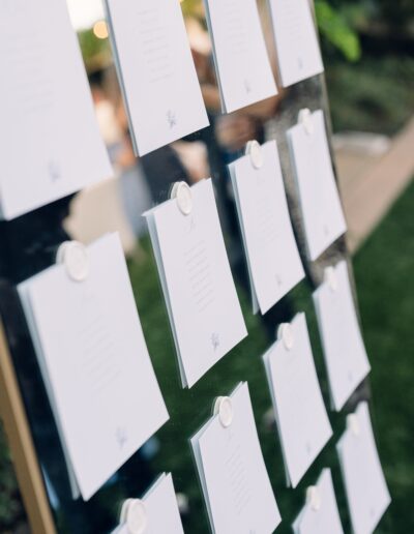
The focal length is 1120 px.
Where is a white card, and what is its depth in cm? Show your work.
Location: (93, 362)
Opposite edges: (87, 248), (110, 476)
Size in pixels = sqrt((110 - 87)^2 + (476 - 248)^2) = 229 px
Real size ≈ 15.4 cm
Depth = focal length * real size / size in pixels = 1120 * 15.4 / 229 = 75.3 cm
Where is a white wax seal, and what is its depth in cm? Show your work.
Location: (74, 260)
Opposite edges: (65, 241), (83, 279)
Size in pixels = sqrt((83 - 65)^2 + (279 - 241)^2) = 42 px
Real size ≈ 2.8 cm
Depth = focal length * real size / size in pixels = 1120 * 2.8 / 42 = 74.7 cm
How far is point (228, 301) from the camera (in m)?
0.906
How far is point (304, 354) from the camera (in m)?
1.055
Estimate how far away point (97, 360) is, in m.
0.758
